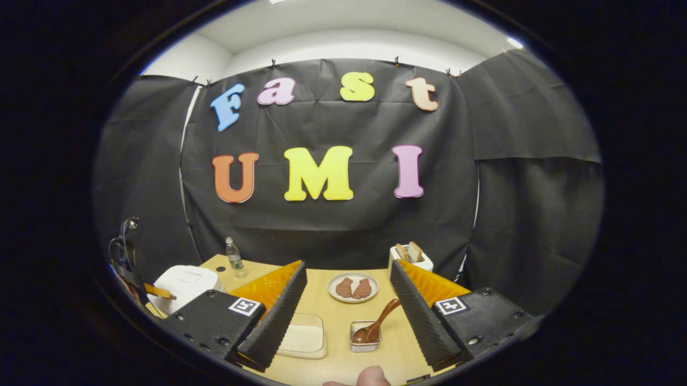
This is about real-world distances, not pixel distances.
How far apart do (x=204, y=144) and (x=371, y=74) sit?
1.182 metres

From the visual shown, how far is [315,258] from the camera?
3.003 feet

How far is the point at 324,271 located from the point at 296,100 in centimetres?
106.4

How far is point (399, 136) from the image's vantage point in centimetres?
89.9

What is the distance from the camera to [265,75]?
758mm

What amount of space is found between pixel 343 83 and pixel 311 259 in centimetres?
120.5

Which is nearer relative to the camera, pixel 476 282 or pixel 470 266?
pixel 476 282

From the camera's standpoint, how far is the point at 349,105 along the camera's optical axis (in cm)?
86.2

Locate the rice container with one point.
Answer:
[302,338]

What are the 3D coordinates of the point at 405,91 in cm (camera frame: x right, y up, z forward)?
(38.4, 76.5, 86.7)

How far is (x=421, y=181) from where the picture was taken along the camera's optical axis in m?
0.908

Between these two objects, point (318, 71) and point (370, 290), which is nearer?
point (370, 290)

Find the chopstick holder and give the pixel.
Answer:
(364, 342)

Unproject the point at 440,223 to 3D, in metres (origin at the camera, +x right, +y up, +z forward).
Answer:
(0.570, -0.187, 0.913)

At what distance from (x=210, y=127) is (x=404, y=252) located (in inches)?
51.10

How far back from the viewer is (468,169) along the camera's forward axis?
2.919ft

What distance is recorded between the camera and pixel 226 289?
514 mm

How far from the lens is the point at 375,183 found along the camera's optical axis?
90.9cm

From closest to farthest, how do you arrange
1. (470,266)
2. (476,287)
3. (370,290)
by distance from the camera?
(370,290), (476,287), (470,266)
